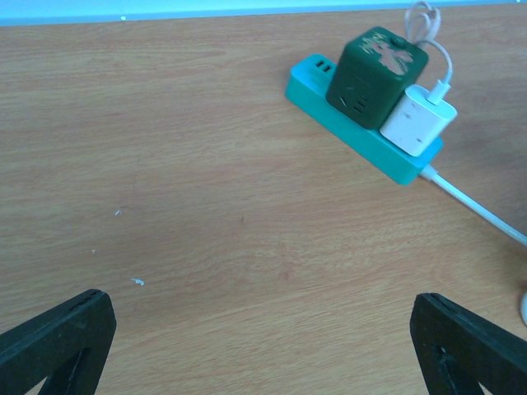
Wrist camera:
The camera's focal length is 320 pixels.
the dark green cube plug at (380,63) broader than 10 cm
No

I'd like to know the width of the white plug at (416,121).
4.2 cm

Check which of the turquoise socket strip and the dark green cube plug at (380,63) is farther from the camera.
The turquoise socket strip

